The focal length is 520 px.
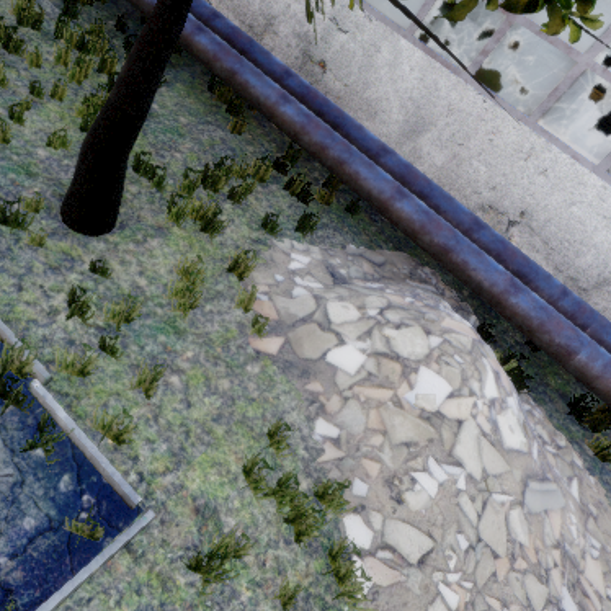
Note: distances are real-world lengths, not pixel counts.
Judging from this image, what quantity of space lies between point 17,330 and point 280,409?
3.03 metres

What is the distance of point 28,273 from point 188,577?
3.50 m

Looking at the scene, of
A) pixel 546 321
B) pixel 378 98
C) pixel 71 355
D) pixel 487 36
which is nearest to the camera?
pixel 71 355

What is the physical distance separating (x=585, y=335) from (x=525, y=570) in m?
3.43

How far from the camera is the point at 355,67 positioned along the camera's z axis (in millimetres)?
9911

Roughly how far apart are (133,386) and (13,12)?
307 inches

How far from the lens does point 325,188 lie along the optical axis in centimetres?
999

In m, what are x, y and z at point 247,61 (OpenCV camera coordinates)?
(-1.05, -4.44, 8.90)

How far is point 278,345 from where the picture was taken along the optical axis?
6880 mm

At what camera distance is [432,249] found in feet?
27.8

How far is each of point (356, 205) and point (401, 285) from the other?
182cm

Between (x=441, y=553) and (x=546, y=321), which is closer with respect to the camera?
(x=441, y=553)

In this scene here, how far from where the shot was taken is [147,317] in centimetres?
610

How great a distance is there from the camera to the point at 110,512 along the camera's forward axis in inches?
185

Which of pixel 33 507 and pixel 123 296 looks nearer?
pixel 33 507

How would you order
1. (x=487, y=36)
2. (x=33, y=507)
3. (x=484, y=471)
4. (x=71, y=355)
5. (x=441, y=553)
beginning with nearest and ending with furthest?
(x=33, y=507)
(x=71, y=355)
(x=441, y=553)
(x=484, y=471)
(x=487, y=36)

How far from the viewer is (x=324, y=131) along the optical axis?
8618 mm

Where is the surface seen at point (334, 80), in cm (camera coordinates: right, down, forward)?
(57, -458, 1023)

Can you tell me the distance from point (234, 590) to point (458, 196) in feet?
25.5

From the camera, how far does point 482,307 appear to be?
10.00 m

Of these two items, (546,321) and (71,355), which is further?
(546,321)

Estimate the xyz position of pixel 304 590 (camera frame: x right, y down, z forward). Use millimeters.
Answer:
(-53, 2564, 5244)

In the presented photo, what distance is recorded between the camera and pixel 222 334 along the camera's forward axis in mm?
6543
